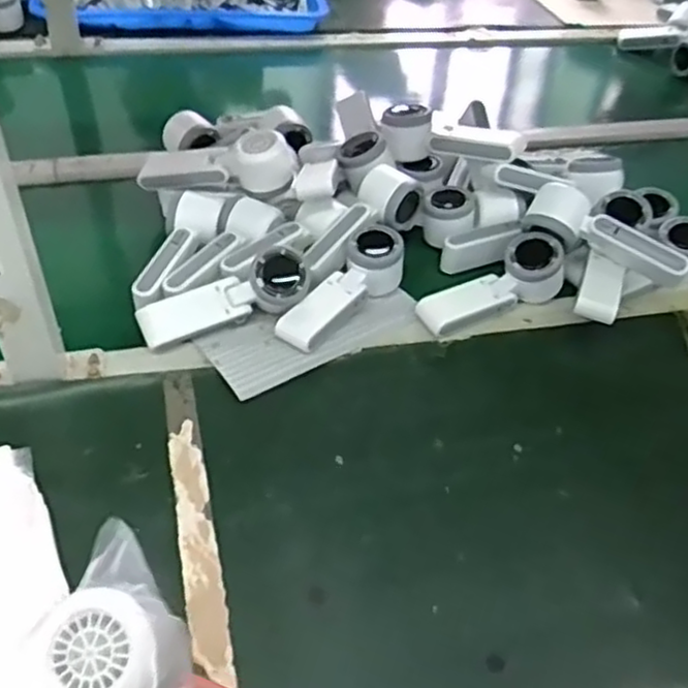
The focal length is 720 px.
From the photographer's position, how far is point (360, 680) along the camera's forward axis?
485 mm

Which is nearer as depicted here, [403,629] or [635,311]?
[403,629]

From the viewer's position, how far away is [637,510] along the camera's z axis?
603 mm

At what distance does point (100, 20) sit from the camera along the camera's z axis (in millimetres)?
1111

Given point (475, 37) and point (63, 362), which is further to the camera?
point (475, 37)

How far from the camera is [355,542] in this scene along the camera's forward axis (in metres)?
0.554

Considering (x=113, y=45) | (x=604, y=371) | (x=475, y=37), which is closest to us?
(x=604, y=371)

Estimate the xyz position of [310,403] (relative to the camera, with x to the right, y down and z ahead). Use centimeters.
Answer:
(-3.0, 5.2, 63.6)

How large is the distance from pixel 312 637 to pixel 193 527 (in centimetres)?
12.2

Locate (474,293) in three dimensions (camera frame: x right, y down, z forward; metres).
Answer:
(0.132, -0.051, 0.726)

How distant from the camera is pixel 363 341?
27.37 inches

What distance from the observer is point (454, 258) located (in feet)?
2.541

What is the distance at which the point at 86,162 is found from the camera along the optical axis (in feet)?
2.869

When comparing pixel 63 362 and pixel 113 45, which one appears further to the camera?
pixel 113 45

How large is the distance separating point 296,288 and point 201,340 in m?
0.102

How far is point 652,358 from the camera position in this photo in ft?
2.361

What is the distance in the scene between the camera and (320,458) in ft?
1.980

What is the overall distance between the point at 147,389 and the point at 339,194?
359 millimetres

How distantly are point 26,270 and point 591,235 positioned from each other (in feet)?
1.741

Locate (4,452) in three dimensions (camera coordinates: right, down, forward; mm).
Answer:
(-252, 81, 536)

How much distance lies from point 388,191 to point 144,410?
0.338 m

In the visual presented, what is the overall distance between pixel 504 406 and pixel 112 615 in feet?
1.389

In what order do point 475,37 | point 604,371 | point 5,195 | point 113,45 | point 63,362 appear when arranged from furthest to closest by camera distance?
point 475,37, point 113,45, point 604,371, point 63,362, point 5,195
